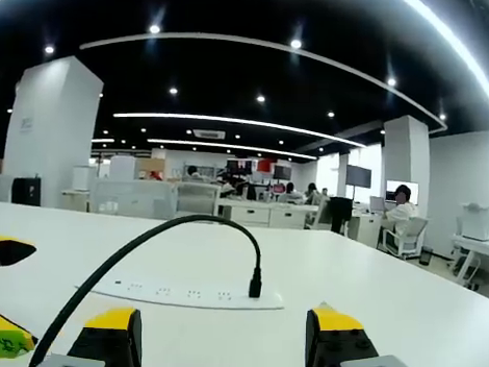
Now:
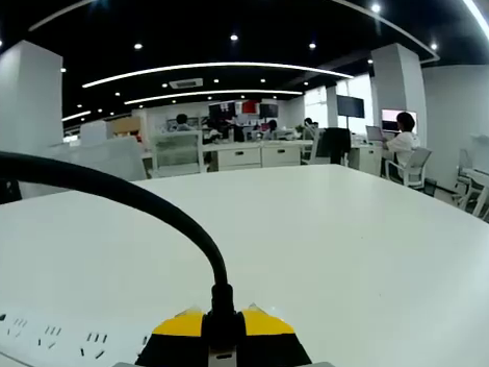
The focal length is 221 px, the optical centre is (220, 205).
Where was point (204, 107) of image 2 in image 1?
[222, 160]
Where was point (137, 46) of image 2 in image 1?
[173, 91]
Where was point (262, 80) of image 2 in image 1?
[280, 142]
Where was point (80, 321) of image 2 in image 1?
[180, 288]
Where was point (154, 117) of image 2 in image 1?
[172, 159]
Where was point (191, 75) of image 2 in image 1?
[215, 127]
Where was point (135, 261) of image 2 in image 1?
[200, 268]
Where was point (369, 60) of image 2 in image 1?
[382, 131]
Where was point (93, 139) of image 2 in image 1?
[122, 171]
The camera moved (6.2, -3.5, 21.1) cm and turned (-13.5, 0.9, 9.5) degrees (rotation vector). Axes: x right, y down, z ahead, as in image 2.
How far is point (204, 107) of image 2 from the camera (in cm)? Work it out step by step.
Same point in image 1: (222, 160)
Lens distortion: too large to triangulate
Estimated depth ≈ 535.1 cm
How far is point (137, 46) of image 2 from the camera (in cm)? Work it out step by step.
Same point in image 1: (173, 91)
Lens distortion: too large to triangulate
Estimated depth ≈ 322.8 cm
